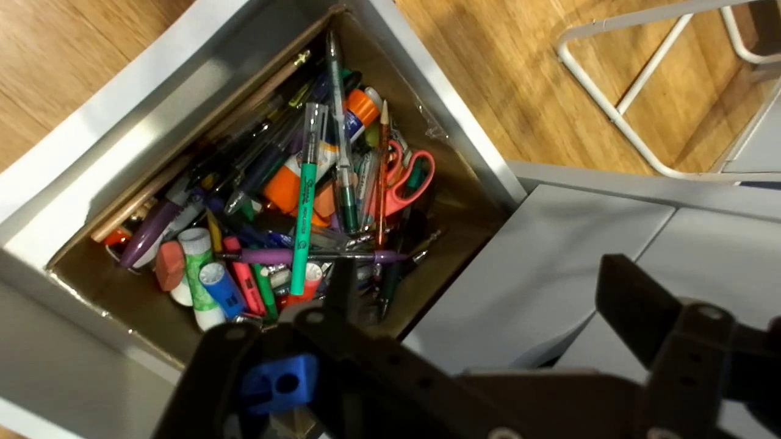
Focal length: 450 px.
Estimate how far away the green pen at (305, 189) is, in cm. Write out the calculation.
Real size ≈ 13.1 cm
Endpoints: (291, 294), (317, 103)
Apparent size = √((317 − 291)² + (294 − 103)²) = 193 px
Distance = focal length × real size ÷ apparent size = 450 × 13.1 ÷ 193 = 30.5 cm
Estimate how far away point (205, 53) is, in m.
0.29
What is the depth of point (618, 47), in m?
0.94
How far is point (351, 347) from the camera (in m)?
0.10
